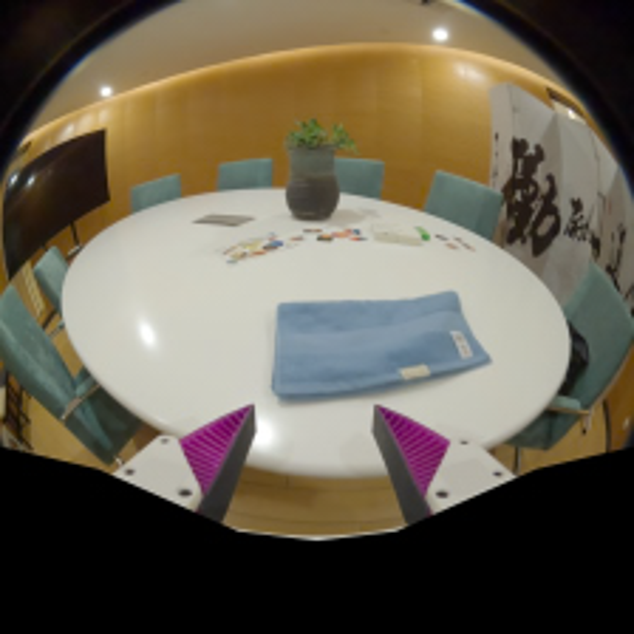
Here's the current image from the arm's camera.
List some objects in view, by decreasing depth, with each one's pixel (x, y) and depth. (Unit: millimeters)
1. teal chair: [256, 171], 1684 mm
2. teal chair: [168, 188], 1628 mm
3. teal chair: [358, 176], 1538 mm
4. teal chair: [462, 202], 1163 mm
5. dark gray vase: [312, 191], 774 mm
6. green potted plant: [312, 191], 774 mm
7. blue folded towel: [352, 346], 336 mm

